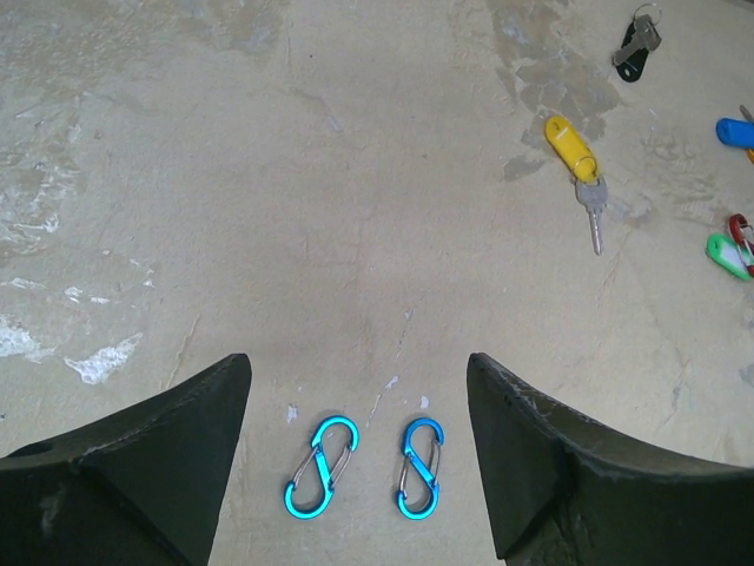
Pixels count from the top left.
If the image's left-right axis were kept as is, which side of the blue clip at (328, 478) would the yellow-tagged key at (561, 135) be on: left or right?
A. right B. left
A

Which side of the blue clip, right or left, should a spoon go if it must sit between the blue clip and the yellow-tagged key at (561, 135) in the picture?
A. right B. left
A

